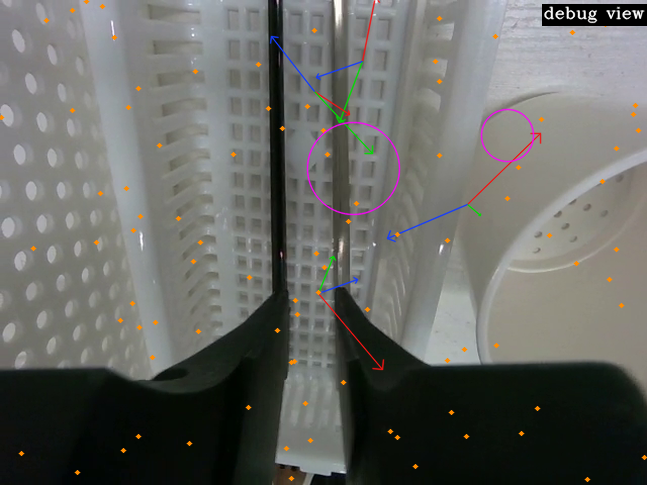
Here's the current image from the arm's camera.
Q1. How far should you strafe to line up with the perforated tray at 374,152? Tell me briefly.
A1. 2.4 centimetres to the right.

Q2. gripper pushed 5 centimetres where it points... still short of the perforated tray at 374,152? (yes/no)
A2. no

